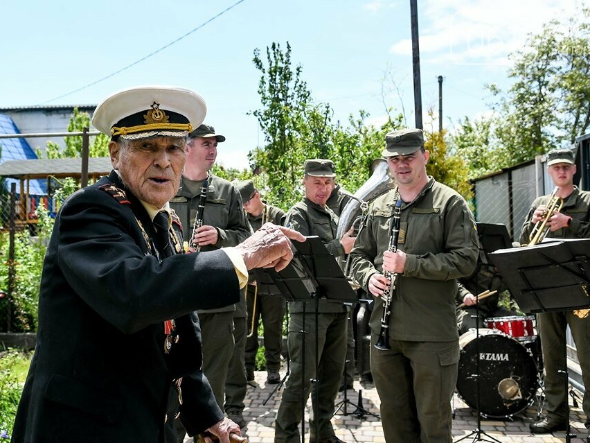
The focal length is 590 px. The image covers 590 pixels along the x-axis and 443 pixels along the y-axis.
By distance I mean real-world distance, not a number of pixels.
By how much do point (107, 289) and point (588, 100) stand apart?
1064 inches

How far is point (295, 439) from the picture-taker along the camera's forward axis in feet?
16.6

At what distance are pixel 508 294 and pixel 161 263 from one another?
8.57m

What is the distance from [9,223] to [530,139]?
22582 millimetres

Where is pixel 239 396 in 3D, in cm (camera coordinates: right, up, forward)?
(-54, -170, 574)

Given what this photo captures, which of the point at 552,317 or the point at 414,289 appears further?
the point at 552,317

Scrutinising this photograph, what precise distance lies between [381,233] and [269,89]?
25.4 ft

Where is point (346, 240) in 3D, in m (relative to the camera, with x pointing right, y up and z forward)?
(0.49, -0.19, 5.59)

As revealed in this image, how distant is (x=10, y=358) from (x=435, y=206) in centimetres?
451

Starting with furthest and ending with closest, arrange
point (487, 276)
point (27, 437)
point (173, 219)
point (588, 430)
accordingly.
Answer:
point (487, 276)
point (588, 430)
point (173, 219)
point (27, 437)

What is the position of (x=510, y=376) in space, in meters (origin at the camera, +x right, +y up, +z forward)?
(2.24, -1.61, 6.08)

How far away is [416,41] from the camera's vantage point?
40.4 feet

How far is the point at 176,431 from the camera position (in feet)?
7.33

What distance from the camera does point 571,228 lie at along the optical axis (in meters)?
5.95

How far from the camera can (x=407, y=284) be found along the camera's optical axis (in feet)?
13.5

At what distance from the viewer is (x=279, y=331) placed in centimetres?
813

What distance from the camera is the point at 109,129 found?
223 centimetres

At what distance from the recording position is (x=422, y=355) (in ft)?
13.0

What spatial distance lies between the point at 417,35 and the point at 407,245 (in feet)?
30.3

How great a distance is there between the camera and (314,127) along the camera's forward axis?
37.3 ft

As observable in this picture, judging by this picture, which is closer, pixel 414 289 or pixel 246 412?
pixel 414 289

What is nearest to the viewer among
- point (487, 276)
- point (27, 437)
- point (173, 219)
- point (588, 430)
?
point (27, 437)

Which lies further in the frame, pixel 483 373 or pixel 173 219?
pixel 483 373
